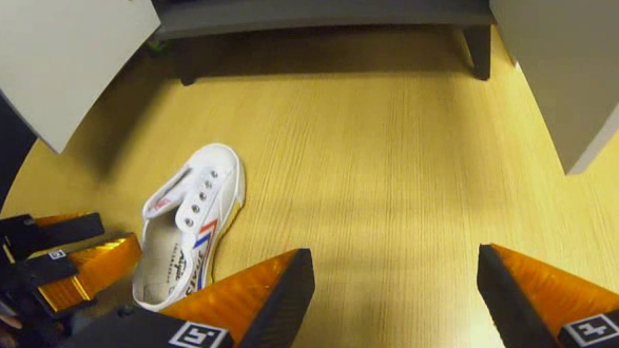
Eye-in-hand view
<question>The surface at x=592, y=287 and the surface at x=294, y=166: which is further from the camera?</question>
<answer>The surface at x=294, y=166 lies farther out.</answer>
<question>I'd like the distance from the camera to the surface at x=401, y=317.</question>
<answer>I'd say 28.0 cm.</answer>
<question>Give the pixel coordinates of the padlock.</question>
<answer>I don't see any padlock in this image.</answer>
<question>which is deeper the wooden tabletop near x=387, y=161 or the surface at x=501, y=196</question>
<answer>Probably the wooden tabletop near x=387, y=161.</answer>
